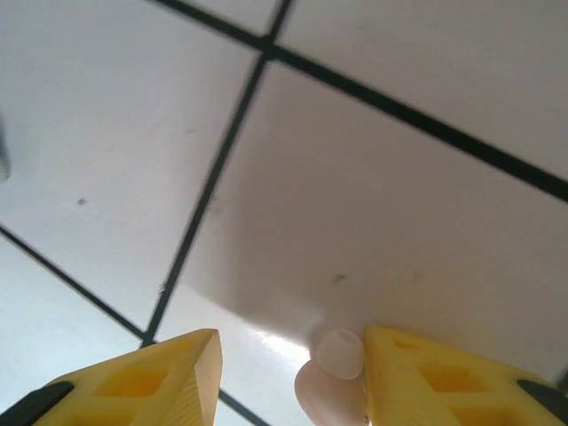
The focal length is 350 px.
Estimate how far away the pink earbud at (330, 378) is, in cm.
9.4
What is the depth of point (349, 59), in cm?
8.2
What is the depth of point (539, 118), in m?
0.072
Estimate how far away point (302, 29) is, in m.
0.084
